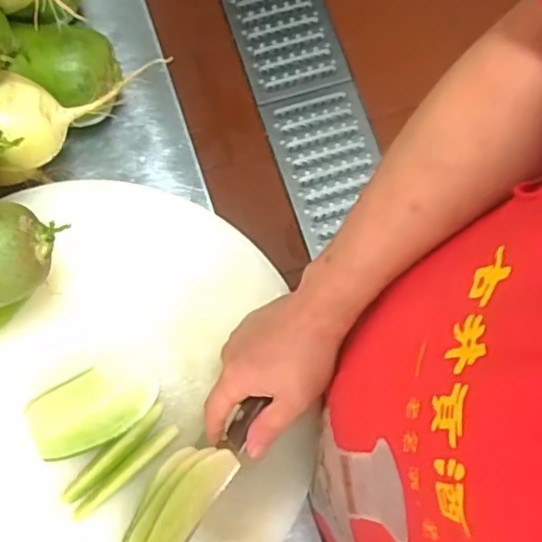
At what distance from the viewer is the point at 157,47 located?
69.3cm

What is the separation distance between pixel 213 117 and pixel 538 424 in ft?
4.550

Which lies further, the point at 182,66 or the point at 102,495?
the point at 182,66

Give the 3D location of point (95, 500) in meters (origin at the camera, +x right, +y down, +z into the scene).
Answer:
(-0.153, 0.201, 0.522)

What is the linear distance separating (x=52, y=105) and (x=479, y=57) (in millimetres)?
345

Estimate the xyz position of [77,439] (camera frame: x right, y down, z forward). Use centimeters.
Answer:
(-16.4, 14.4, 50.8)

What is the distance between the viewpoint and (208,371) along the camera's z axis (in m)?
0.568

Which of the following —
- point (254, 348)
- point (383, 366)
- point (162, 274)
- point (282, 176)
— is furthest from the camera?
point (282, 176)

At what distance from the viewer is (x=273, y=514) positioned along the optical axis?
56.1 cm

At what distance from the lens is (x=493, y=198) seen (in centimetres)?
41.2

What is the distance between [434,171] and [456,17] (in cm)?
151.7

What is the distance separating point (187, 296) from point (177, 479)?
6.55 inches

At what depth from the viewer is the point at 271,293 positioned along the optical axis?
0.591m

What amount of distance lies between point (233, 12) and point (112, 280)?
4.124ft

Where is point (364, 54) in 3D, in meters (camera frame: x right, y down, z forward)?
(0.246, -0.580, 1.758)

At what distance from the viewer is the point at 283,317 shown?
18.64 inches

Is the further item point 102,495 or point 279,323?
point 102,495

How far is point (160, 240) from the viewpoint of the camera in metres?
0.583

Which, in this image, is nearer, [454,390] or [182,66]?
[454,390]

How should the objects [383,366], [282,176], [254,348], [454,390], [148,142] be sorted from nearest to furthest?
[454,390], [383,366], [254,348], [148,142], [282,176]

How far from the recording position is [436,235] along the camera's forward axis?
1.392 feet

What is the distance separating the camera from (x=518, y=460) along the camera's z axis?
259mm

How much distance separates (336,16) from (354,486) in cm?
155.3
